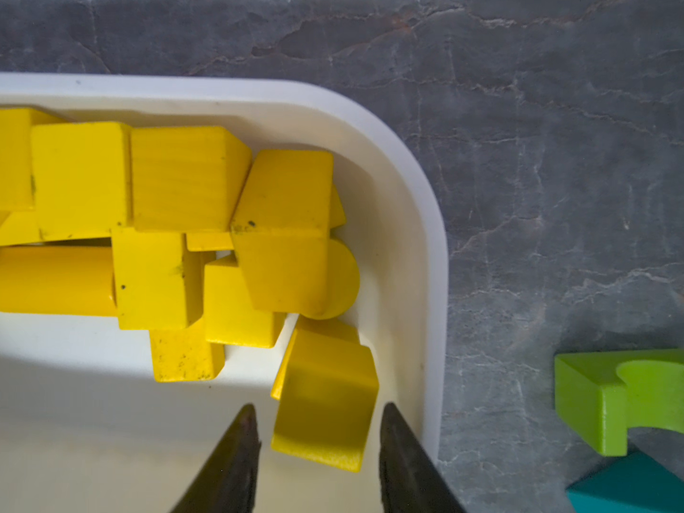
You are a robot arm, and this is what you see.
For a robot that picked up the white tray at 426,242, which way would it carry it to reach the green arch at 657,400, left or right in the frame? right
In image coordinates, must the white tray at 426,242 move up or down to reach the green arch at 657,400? down
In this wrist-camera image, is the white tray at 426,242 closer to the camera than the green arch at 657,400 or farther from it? closer
